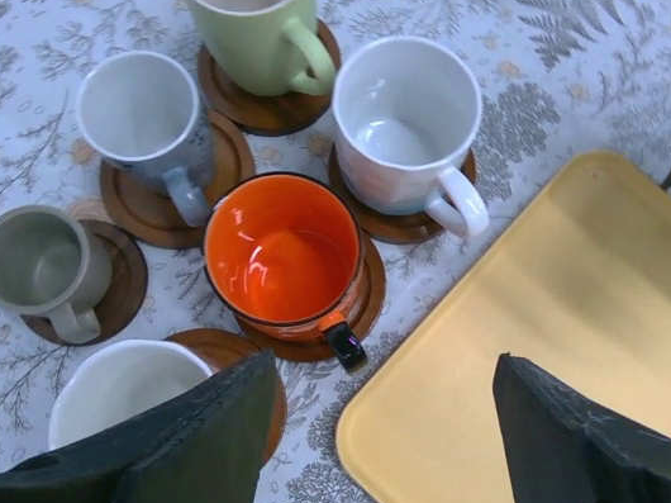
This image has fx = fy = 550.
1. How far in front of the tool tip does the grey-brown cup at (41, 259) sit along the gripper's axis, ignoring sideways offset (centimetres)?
17.3 cm along the approach axis.
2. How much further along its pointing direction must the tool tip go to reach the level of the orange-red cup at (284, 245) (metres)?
I'd say 0.192 m.
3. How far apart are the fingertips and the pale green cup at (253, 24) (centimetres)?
25.8 cm in a straight line.
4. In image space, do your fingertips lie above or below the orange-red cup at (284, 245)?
The fingertips appear below the orange-red cup at (284, 245) in the camera image.
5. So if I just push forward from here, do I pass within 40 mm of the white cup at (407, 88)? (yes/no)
no
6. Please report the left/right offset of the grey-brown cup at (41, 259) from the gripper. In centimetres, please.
Something like 23.4 cm to the left.
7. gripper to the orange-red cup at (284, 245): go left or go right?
Left for the orange-red cup at (284, 245).
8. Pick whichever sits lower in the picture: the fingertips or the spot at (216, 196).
The fingertips are lower in the picture.
